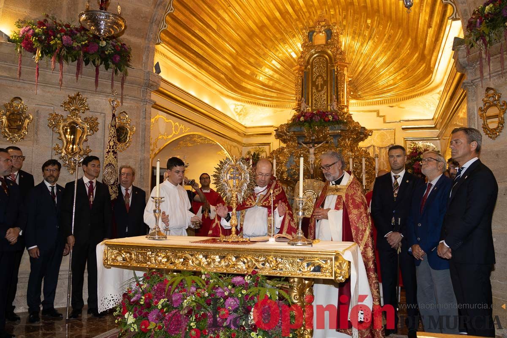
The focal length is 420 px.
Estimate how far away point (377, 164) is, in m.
5.660
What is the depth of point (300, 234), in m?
3.076
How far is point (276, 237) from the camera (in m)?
3.527
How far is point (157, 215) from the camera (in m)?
3.590
